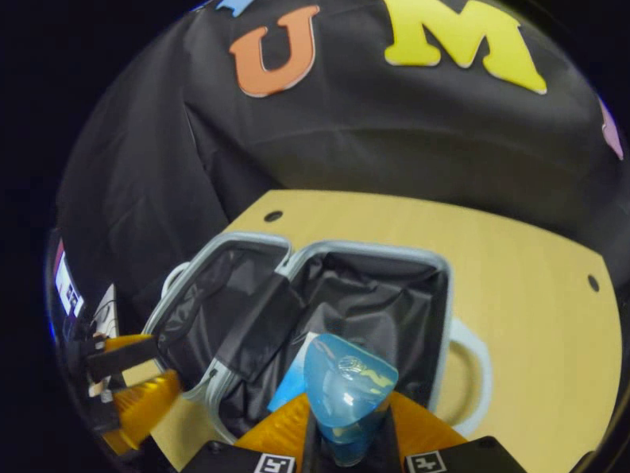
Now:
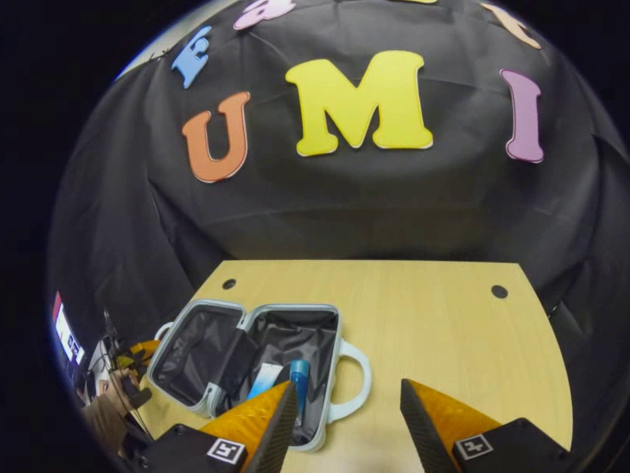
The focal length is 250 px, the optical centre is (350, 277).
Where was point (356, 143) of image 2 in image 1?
[463, 62]
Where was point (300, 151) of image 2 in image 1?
[389, 58]
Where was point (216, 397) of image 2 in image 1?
[222, 383]
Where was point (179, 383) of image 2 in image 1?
[177, 351]
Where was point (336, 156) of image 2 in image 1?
[438, 70]
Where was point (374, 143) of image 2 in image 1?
[485, 68]
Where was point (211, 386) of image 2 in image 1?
[216, 366]
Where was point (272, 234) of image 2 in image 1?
[337, 159]
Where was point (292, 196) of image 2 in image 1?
[372, 113]
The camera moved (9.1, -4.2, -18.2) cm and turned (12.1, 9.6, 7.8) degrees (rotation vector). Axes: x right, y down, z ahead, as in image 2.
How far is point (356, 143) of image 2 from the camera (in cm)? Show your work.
In image 1: (463, 62)
Lens distortion: too large to triangulate
Depth by eye ≈ 55.9 cm
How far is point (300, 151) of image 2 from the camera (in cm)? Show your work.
In image 1: (389, 58)
Lens distortion: too large to triangulate
Depth by eye ≈ 60.9 cm
